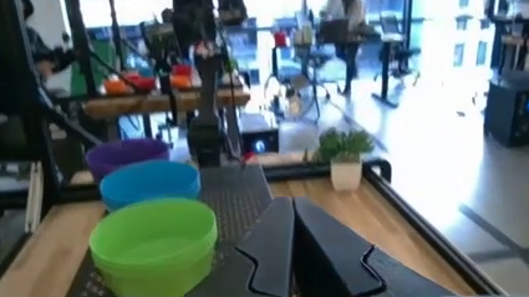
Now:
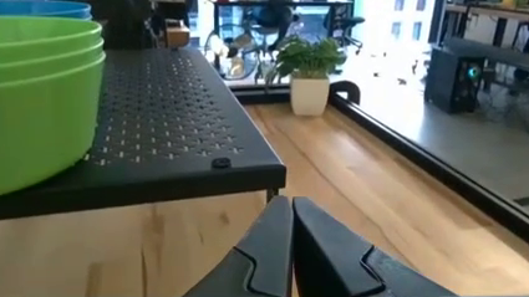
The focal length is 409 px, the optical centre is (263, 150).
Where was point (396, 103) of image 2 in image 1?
[453, 138]
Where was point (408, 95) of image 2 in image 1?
[467, 127]
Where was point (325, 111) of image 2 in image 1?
[360, 187]
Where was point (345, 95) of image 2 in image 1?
[378, 171]
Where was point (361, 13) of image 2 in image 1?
[418, 42]
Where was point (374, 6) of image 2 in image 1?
[431, 33]
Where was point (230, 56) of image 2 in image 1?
[288, 96]
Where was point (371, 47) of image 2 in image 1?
[428, 78]
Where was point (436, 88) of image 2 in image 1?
[494, 122]
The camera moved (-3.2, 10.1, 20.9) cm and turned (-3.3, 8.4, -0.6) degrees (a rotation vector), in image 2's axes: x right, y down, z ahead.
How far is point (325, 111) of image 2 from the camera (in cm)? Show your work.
Match in image 1: (360, 187)
Lens distortion: small
Without the rotation = (360, 187) rotated by (3.3, -8.4, 0.6) degrees = (298, 163)
Parallax in y = 163 − 111 = 52 px
Pixels from centre = 163 − 150 = 13 px
Depth = (focal length × move down − pixels from centre × move ahead) ÷ parallax = (409 × 10.1 − 13 × 20.9) ÷ 52 = (4130.9 − 271.7) ÷ 52 = 3859.2 ÷ 52 = 74.2 cm
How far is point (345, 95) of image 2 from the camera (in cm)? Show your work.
Match in image 1: (378, 171)
Lens distortion: small
Without the rotation = (378, 171) rotated by (3.3, -8.4, 0.6) degrees = (315, 148)
Parallax in y = 148 − 95 = 53 px
Pixels from centre = 148 − 150 = -2 px
Depth = (focal length × move down − pixels from centre × move ahead) ÷ parallax = (409 × 10.1 − (-2) × 20.9) ÷ 53 = (4130.9 − (-41.8)) ÷ 53 = 4172.7 ÷ 53 = 78.7 cm
